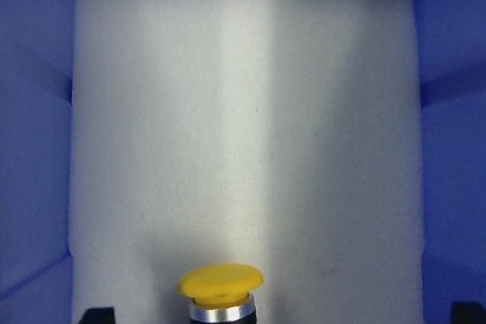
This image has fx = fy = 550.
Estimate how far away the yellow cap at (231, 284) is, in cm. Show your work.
Actual size ≈ 3.6 cm
Edges: (179, 289), (262, 282)
Size in the image = √((262 - 179)² + (289 - 282)²) = 83 px
Depth = focal length × actual size / size in the image = 550 × 3.6 / 83 = 23.9 cm
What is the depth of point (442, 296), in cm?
25.1
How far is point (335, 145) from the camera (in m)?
0.274
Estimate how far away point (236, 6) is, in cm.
27.8
